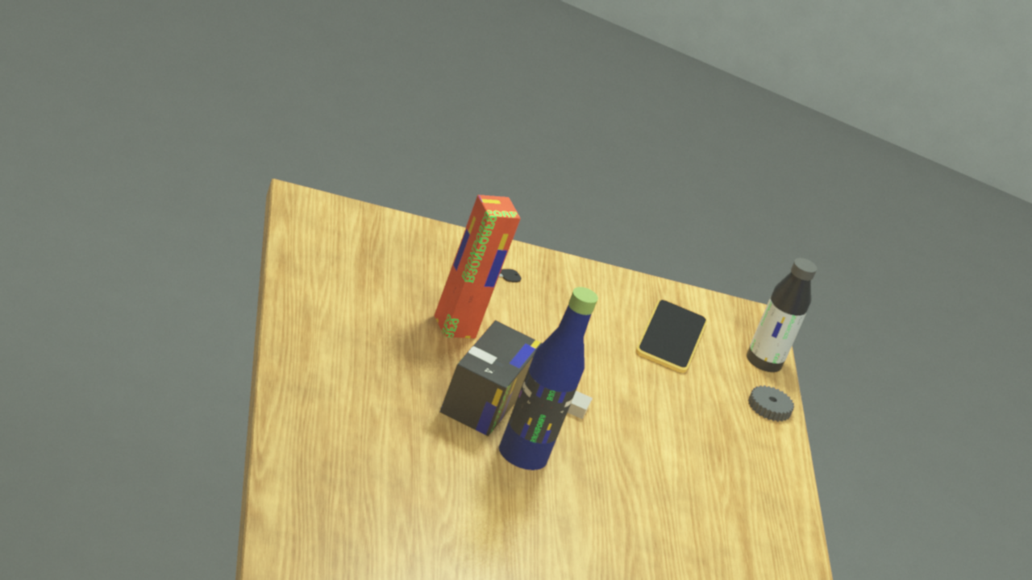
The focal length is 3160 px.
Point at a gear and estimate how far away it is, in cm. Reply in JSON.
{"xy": [771, 403], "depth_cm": 391.2}
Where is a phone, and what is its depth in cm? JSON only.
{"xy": [672, 336], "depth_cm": 398.0}
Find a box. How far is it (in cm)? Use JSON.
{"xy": [476, 267], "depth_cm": 378.0}
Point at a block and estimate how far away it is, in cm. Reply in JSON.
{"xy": [580, 404], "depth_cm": 377.4}
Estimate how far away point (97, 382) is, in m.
5.02
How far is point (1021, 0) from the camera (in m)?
6.36
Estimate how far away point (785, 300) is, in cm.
394.2
